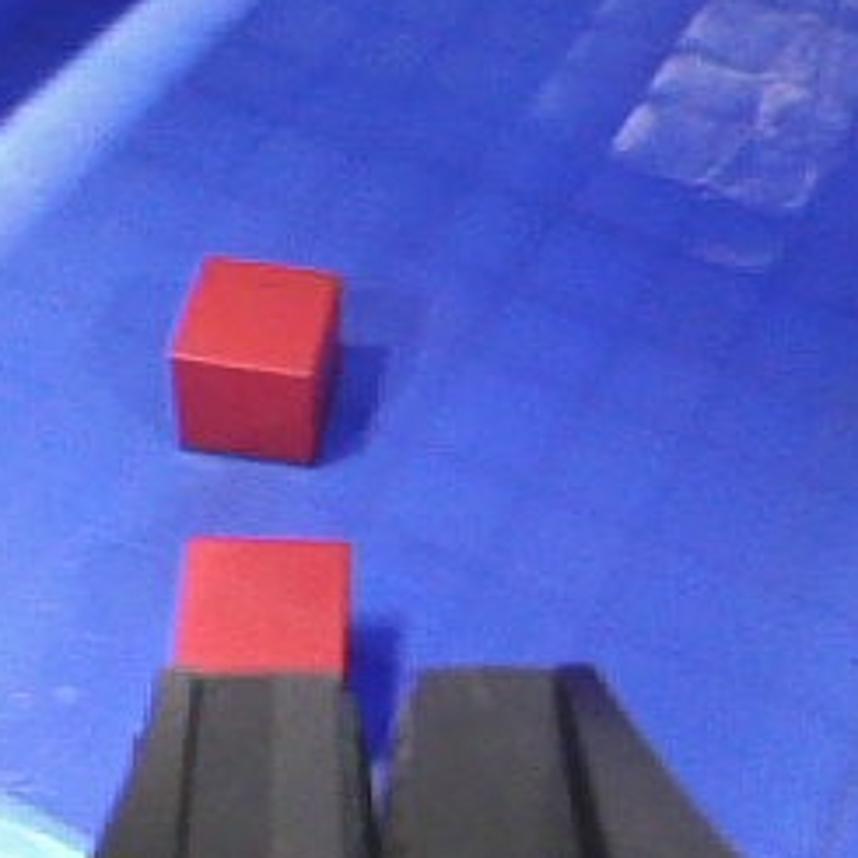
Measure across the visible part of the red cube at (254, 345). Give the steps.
Physical size ≈ 4.7 cm
Edge pixels: (240, 452), (266, 265)
Apparent size = √((266 − 240)² + (452 − 265)²) = 189 px
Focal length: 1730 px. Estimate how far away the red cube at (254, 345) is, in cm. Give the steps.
Depth = focal length × physical size ÷ apparent size = 1730 × 4.7 ÷ 189 = 43.0 cm
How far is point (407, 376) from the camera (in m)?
0.46
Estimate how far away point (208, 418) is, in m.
0.42
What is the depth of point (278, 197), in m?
0.50
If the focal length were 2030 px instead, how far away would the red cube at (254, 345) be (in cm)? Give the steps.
Depth = focal length × physical size ÷ apparent size = 2030 × 4.7 ÷ 189 = 50.5 cm
